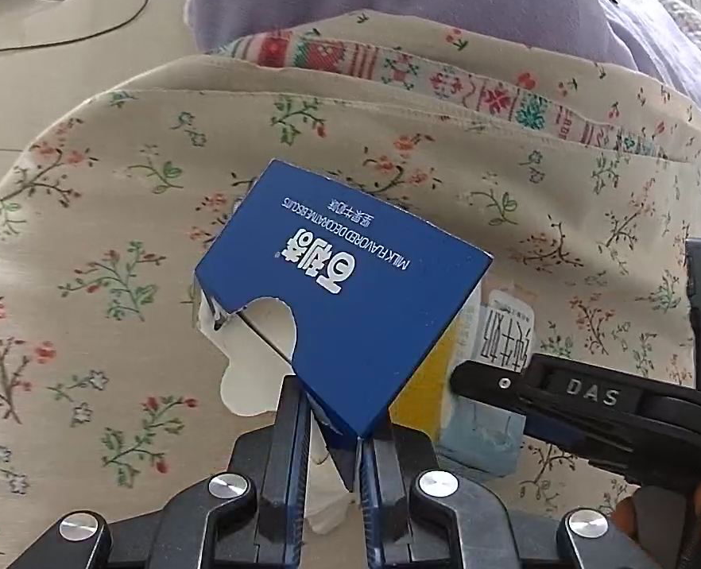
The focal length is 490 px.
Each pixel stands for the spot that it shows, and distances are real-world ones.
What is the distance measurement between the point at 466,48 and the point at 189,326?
209mm

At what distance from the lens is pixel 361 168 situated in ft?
0.88

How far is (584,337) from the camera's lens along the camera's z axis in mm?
365

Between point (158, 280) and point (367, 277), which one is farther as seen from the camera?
point (158, 280)

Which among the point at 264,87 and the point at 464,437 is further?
the point at 264,87

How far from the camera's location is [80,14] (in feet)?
2.47

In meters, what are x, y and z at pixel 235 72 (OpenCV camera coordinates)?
(-0.062, -0.114, 0.242)

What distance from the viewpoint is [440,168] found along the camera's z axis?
271 mm

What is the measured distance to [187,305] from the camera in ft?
0.81

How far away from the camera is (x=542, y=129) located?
0.27m

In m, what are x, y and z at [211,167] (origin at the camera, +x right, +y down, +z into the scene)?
(-0.082, -0.069, 0.275)

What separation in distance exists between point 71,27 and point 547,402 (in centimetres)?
98.1

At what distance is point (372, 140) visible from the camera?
0.849ft

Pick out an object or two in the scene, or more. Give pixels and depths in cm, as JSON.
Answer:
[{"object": "blue biscuit box", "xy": [341, 298], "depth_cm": 11.7}, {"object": "floral cover", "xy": [71, 238], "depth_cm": 23.3}]

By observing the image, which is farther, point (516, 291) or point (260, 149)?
point (516, 291)

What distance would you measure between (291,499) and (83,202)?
0.23m

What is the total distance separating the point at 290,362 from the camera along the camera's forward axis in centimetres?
11.6

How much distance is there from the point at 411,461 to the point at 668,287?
0.36 m
